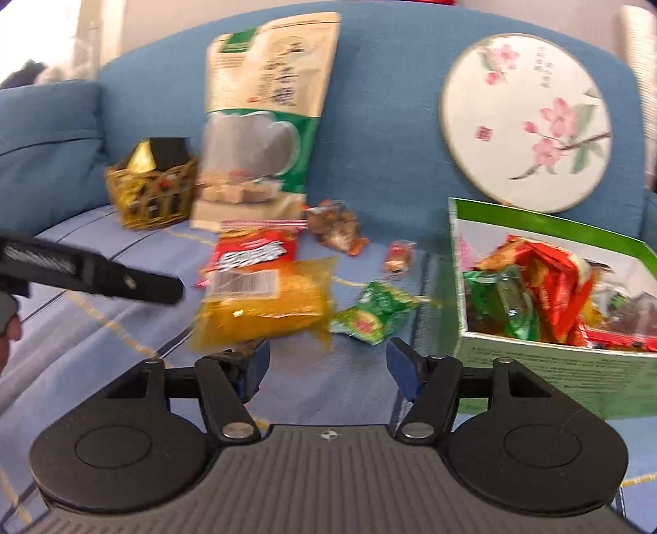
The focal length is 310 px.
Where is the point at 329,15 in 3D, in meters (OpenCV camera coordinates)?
(-0.003, -0.303, 0.274)

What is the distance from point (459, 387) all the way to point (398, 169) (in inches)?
11.65

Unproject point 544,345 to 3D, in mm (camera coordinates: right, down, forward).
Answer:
(106, 38, 122)

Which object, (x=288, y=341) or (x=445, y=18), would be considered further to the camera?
(x=445, y=18)

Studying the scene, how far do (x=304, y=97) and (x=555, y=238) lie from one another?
324mm

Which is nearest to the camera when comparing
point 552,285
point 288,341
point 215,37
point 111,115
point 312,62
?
point 552,285

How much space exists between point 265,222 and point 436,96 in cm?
24.4

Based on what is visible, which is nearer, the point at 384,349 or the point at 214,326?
the point at 214,326

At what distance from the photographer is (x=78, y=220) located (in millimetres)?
380

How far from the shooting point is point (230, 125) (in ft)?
1.027

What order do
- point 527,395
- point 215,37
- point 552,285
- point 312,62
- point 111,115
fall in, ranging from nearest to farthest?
1. point 527,395
2. point 552,285
3. point 312,62
4. point 215,37
5. point 111,115

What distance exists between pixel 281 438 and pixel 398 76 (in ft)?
1.224

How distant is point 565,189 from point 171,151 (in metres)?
0.479

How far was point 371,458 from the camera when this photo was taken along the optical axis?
0.049 m

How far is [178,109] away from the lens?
406 mm

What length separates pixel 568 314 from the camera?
0.507ft

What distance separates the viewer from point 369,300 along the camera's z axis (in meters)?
0.221

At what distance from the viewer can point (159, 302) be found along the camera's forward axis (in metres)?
0.141

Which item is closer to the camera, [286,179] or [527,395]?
[527,395]

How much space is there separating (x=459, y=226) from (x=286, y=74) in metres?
0.258

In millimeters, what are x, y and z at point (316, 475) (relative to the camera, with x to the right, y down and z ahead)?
(-3, 36, 44)

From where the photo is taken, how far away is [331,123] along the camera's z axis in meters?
0.342

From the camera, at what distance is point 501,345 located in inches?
5.08
